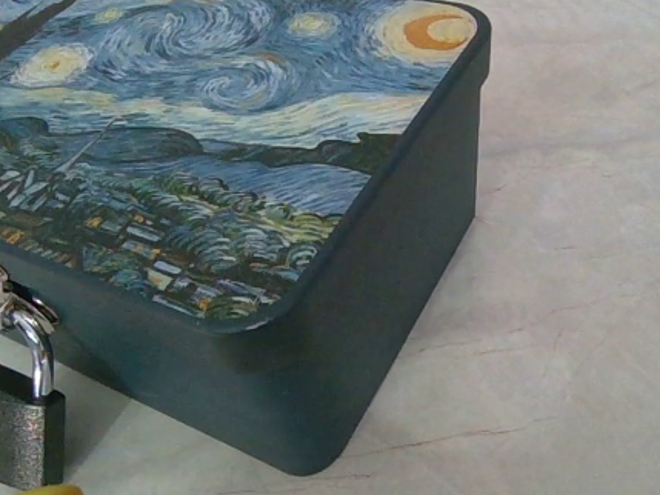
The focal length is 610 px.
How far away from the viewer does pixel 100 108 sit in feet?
0.550

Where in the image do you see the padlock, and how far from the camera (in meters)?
[16,418], 0.165 meters

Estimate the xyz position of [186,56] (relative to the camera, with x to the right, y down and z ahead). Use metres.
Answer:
(-0.040, -0.054, 0.180)

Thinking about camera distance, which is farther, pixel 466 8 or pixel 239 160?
pixel 466 8

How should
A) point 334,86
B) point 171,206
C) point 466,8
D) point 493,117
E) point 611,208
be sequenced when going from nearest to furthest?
point 171,206 → point 334,86 → point 466,8 → point 611,208 → point 493,117

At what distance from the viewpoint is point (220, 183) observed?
0.139m

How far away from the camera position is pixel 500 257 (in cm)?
21.0

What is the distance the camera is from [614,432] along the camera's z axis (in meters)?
0.160

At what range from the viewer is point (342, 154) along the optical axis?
141 millimetres

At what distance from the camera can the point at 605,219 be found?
21.5cm

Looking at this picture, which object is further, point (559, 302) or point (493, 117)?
point (493, 117)

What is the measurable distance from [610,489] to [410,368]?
6.6 cm

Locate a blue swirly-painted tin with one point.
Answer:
[206,179]

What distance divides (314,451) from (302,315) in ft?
0.183

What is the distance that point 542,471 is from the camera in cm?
15.6

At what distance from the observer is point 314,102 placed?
6.15 inches

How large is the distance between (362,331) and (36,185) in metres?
0.085

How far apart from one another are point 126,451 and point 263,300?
0.310 feet

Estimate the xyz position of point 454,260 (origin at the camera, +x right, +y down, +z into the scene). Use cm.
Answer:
(4.4, 0.5, 21.2)
